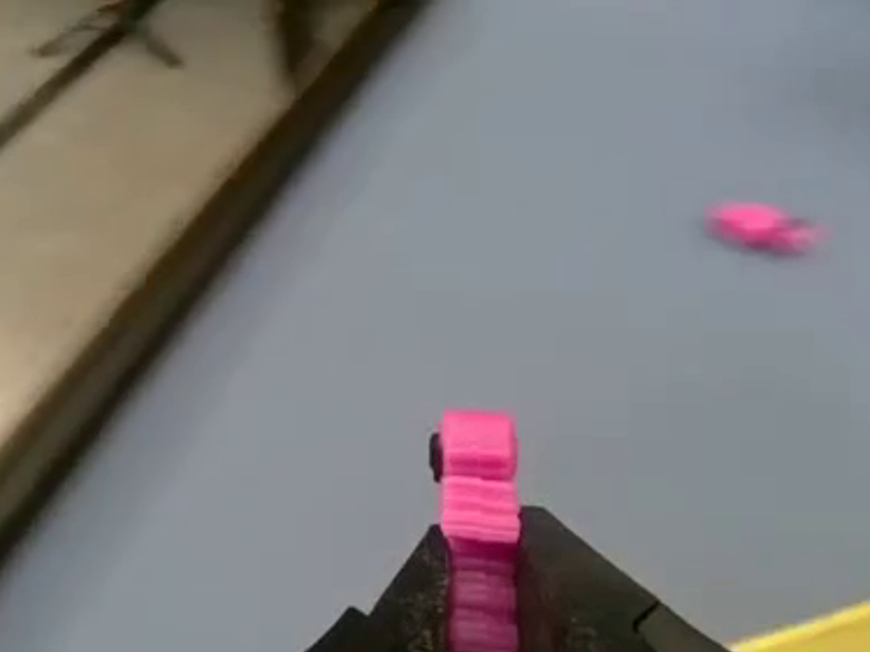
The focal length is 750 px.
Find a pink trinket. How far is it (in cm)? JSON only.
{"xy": [759, 226], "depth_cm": 30.5}
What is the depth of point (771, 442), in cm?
25.3
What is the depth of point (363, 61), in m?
0.380
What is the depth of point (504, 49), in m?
0.397
